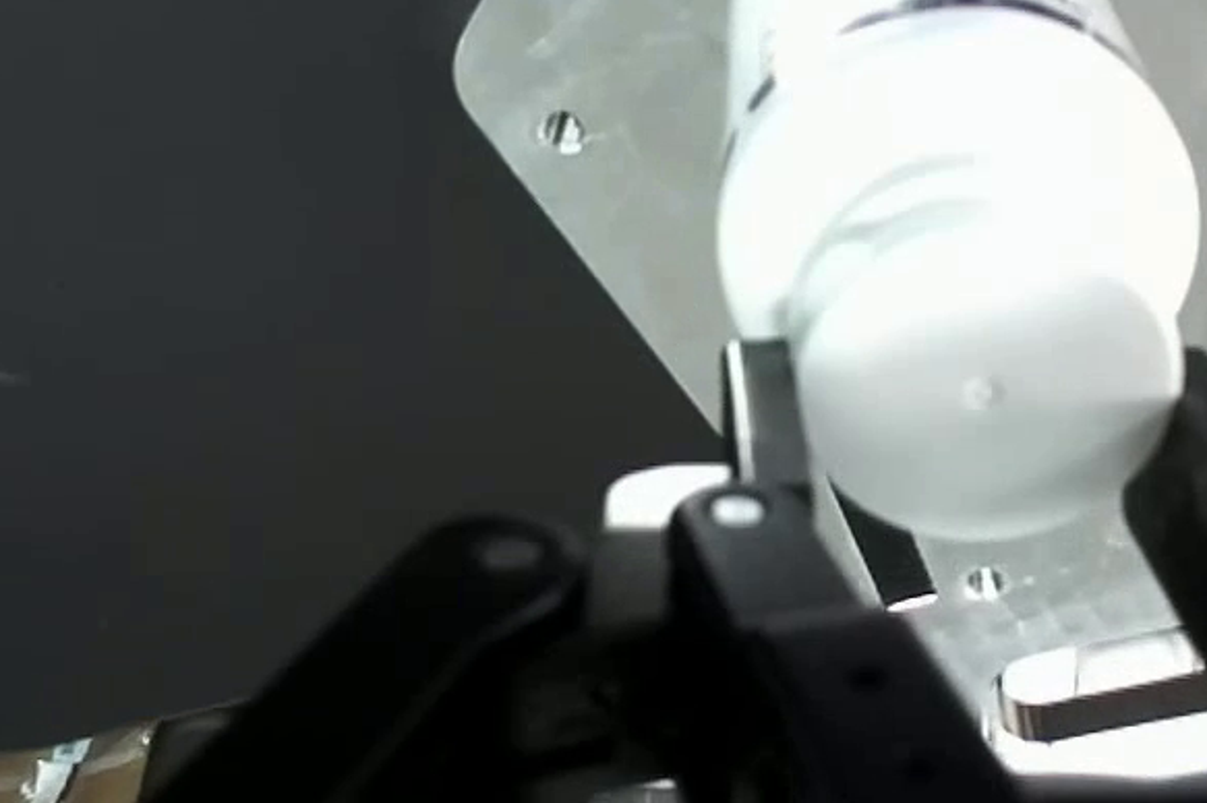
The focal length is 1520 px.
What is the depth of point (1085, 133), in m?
0.159
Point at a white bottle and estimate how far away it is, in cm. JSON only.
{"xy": [955, 185], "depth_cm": 15.5}
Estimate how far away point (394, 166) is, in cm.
29.4
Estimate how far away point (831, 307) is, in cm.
15.4
